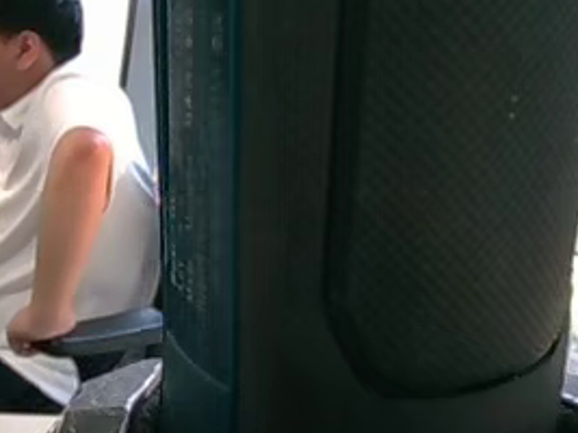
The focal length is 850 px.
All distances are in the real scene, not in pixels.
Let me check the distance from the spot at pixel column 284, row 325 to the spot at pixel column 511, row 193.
around 1.9 centimeters

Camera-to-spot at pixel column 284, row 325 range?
around 6.2 centimeters

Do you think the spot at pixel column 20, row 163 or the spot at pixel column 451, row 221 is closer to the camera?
the spot at pixel column 451, row 221

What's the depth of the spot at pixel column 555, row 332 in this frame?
around 6.9 centimeters

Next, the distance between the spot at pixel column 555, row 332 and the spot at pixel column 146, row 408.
around 3.6 centimeters

